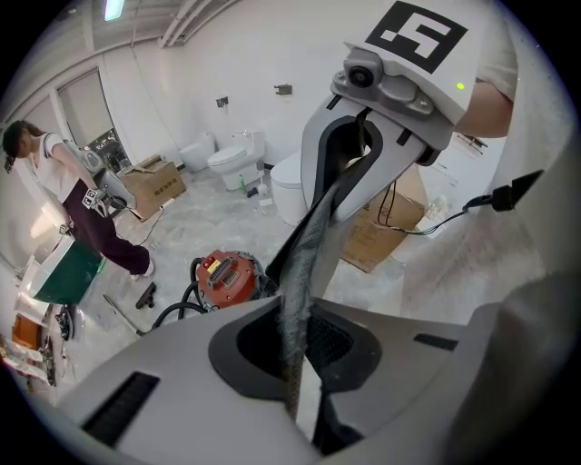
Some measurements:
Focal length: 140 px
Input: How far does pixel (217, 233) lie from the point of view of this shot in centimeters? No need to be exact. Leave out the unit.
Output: 116
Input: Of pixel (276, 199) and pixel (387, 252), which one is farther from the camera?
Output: pixel (276, 199)
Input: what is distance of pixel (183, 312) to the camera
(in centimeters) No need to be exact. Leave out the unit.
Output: 70
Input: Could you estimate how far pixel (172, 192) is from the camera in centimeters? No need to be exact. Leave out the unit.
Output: 152
